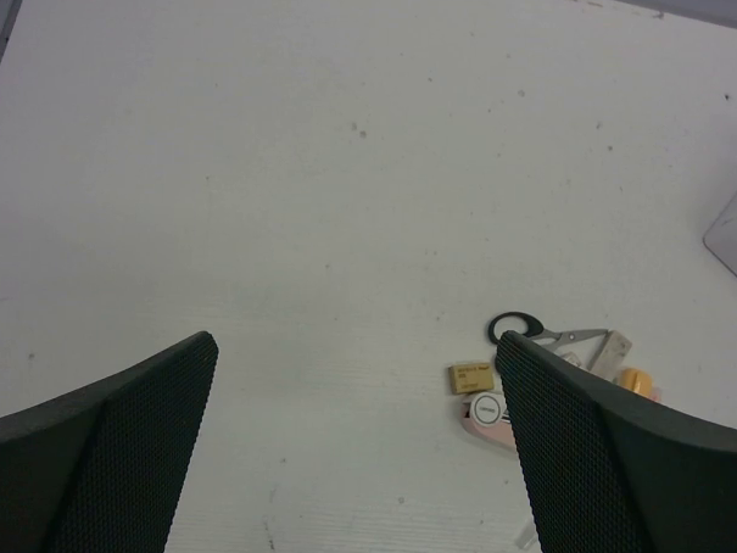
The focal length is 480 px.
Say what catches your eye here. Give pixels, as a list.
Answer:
- scissors (519, 329)

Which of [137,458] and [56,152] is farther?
[56,152]

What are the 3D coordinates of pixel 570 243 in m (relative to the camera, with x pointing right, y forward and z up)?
(0.191, 0.445, 0.032)

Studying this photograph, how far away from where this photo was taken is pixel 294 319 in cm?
37.6

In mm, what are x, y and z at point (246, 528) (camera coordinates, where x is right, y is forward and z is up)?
(-85, 326, -175)

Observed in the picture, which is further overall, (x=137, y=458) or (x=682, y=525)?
(x=137, y=458)

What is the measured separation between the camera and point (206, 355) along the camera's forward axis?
14.6 centimetres

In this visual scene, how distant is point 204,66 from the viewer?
1.411 feet

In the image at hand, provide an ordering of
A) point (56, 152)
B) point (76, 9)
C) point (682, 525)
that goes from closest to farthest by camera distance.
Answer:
point (682, 525) → point (56, 152) → point (76, 9)

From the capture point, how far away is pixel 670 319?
440 mm

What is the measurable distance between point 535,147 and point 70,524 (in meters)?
0.478

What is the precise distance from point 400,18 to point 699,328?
42.6 cm

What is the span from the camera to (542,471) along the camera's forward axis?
0.360 feet

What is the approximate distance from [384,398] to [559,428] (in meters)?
0.279

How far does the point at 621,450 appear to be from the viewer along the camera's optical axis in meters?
0.074

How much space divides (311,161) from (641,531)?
38.9 cm

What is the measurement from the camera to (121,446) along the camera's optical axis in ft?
0.315

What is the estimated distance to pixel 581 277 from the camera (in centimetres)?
43.6
